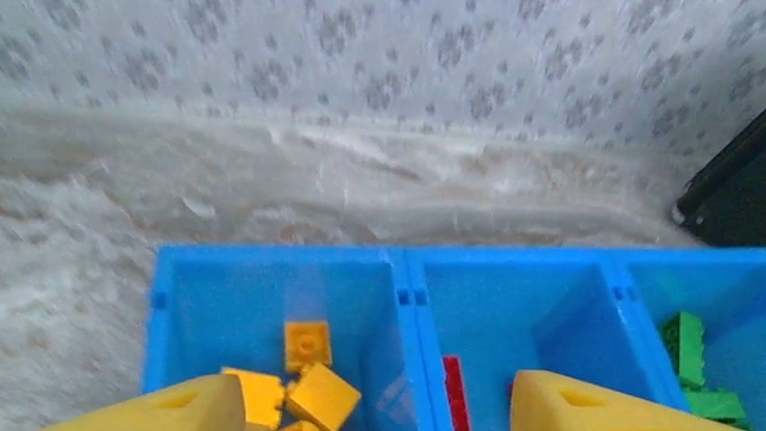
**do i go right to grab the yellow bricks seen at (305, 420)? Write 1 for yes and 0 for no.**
0

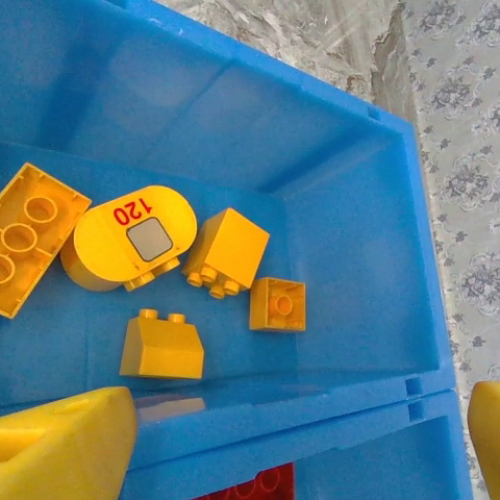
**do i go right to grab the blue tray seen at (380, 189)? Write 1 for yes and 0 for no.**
1

